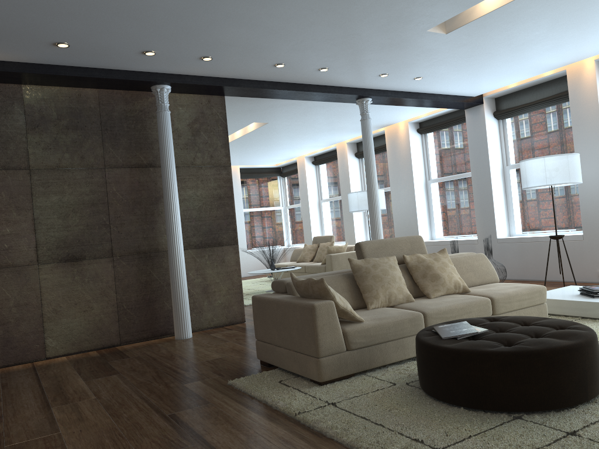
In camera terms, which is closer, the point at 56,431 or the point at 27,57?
the point at 56,431

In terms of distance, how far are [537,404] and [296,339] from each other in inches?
65.1

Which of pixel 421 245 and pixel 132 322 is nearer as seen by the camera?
pixel 421 245

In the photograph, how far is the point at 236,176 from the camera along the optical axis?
14047mm

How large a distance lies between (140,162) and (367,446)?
14.8 ft

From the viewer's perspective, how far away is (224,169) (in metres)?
6.57

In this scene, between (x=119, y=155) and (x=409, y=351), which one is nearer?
(x=409, y=351)

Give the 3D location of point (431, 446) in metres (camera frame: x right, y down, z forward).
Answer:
(0.62, 1.05, 2.45)

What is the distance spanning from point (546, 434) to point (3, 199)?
17.2 ft

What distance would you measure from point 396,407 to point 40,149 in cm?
455

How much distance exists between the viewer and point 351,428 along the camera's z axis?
275cm

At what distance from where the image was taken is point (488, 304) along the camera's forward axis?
14.5ft

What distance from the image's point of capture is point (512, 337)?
2991 mm

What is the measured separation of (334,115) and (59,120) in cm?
457

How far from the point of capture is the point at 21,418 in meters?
3.53

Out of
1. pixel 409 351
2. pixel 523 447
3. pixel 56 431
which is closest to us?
pixel 523 447

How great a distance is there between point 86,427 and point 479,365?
7.81 feet

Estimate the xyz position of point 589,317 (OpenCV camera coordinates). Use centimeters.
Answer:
(273, 88, 488)

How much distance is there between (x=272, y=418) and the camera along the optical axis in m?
3.08

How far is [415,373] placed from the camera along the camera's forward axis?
3.64 m

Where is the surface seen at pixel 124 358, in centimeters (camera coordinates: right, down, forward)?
(-173, 133, 512)

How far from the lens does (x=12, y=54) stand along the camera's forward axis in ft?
16.0

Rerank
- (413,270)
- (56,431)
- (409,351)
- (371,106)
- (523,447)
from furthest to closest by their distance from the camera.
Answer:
1. (371,106)
2. (413,270)
3. (409,351)
4. (56,431)
5. (523,447)
